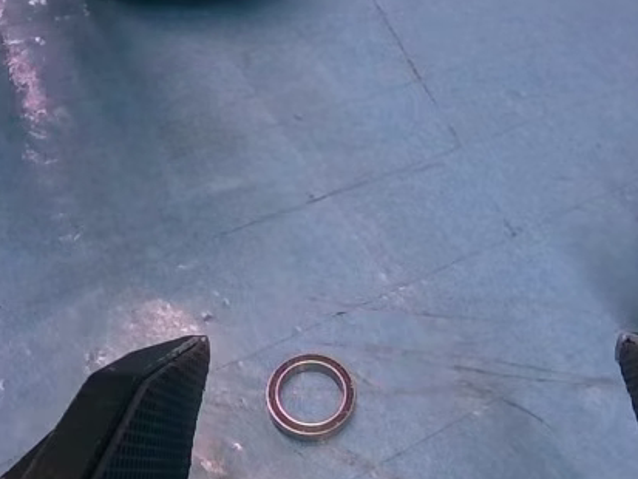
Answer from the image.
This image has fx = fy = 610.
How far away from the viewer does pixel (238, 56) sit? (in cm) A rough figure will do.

I'd estimate 21 cm.

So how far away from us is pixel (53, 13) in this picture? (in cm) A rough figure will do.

Estimated at 22 cm.

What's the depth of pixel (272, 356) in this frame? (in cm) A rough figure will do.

Approximately 15 cm.

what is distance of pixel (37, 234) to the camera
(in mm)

Roughly 162 mm from the viewpoint.

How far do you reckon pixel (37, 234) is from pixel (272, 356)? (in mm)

~71 mm

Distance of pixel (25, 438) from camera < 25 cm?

Yes

